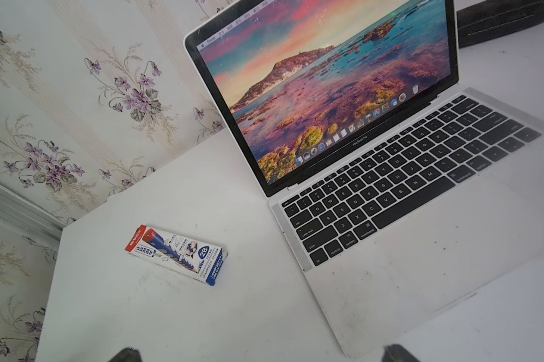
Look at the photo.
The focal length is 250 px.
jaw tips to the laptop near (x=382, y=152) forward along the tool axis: 27 cm
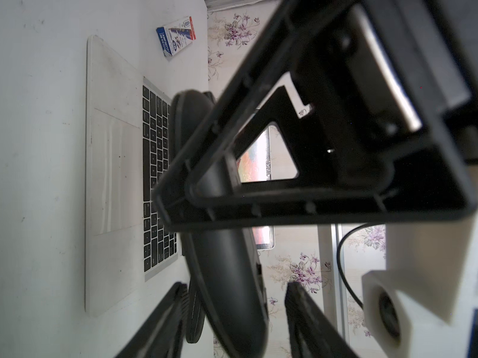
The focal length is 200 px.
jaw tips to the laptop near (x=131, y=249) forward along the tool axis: 15 cm
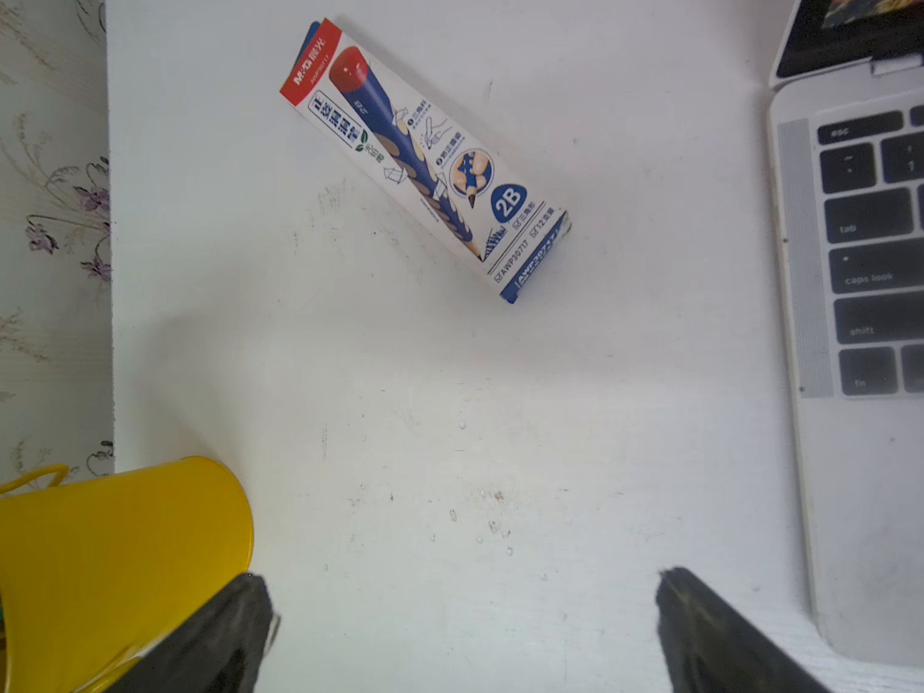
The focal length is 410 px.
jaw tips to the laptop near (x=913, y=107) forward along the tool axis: 11 cm
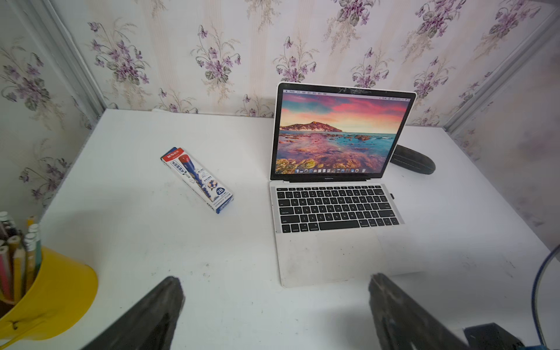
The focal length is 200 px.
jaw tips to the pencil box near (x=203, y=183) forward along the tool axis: 31 cm
